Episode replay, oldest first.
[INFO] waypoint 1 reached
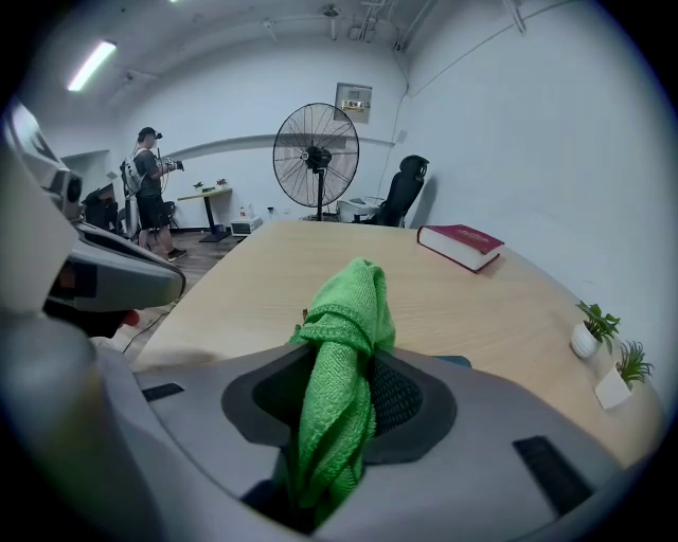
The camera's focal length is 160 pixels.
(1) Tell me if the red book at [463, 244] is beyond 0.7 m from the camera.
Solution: nope
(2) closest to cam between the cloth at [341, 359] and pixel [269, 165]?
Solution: the cloth at [341, 359]
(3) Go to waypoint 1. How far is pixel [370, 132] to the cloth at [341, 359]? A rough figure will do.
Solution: 2.5 m
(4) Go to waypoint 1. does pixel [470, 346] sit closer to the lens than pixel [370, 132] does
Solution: yep
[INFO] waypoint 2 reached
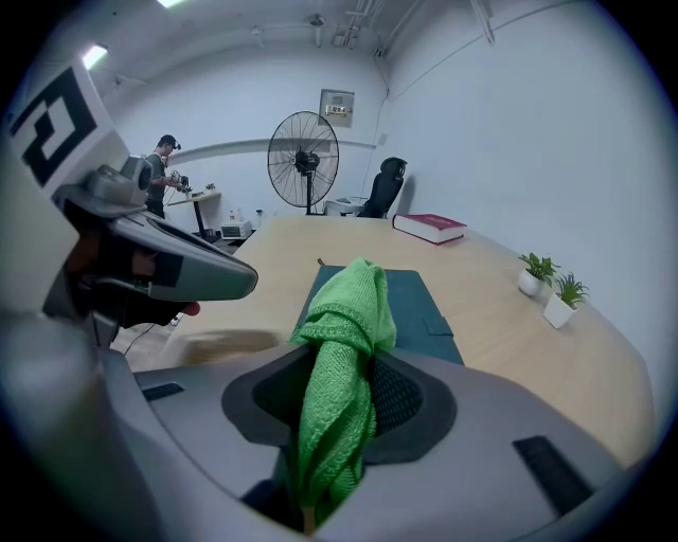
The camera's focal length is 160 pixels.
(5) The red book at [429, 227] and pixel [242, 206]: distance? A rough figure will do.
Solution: 2.7 m
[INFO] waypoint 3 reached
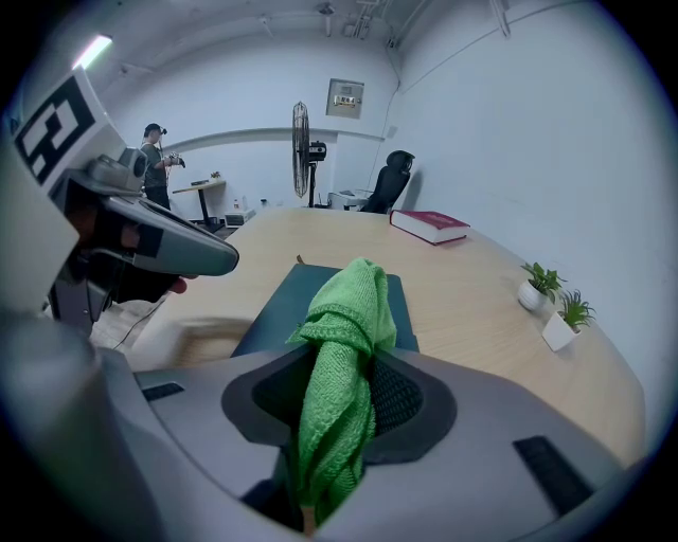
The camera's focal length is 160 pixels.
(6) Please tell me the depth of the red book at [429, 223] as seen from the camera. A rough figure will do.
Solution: 0.4 m
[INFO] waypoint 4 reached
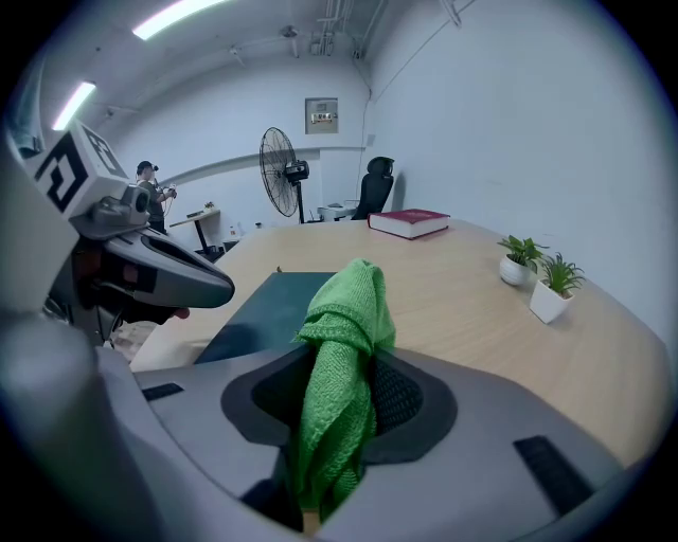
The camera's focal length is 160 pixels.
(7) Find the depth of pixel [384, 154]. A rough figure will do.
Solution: 1.7 m
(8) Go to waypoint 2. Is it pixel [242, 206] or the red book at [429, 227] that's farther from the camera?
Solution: pixel [242, 206]
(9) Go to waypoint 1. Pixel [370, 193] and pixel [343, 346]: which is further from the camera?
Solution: pixel [370, 193]
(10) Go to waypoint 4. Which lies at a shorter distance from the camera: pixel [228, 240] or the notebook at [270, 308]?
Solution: the notebook at [270, 308]
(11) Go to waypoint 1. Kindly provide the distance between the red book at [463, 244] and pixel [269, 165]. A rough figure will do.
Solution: 2.5 m
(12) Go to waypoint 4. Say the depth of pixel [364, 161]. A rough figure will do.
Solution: 2.0 m
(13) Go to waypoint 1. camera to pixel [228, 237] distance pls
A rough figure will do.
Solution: 2.2 m
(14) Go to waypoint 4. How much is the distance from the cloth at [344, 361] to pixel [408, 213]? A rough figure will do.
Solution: 0.6 m
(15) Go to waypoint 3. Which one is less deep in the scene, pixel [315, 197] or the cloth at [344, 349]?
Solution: the cloth at [344, 349]
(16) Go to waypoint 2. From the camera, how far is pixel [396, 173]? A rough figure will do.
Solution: 1.3 m
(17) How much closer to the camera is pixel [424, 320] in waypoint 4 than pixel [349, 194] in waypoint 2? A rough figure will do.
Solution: 2.1 m
